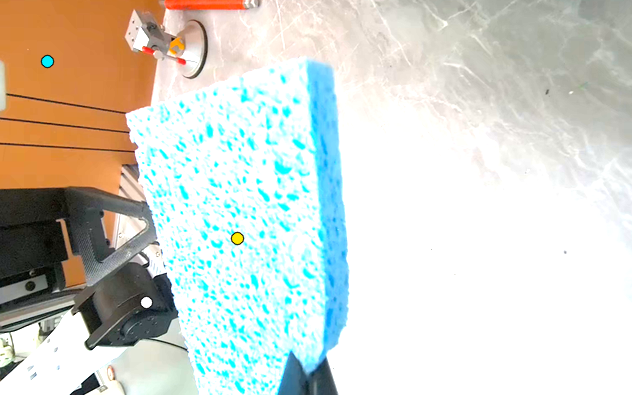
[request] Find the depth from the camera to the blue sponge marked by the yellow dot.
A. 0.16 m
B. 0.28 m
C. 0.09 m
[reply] C.
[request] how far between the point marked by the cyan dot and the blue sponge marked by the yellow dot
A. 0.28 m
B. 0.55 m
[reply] B.
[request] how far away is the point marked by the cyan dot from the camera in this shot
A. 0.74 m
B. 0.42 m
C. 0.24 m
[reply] B.
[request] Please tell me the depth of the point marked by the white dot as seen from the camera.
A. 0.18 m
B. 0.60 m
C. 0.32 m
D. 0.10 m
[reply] C.
